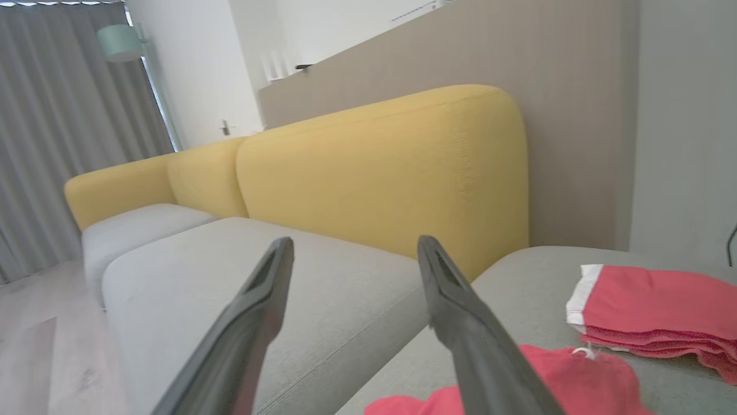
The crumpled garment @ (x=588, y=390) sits 214 mm from the camera.
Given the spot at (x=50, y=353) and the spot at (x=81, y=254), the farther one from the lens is the spot at (x=81, y=254).
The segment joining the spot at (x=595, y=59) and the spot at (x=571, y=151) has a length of 195 mm.
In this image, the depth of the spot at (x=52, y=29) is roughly 2367 mm.
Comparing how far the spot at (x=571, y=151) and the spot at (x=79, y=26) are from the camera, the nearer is the spot at (x=571, y=151).
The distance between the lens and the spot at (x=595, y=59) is 673 mm.
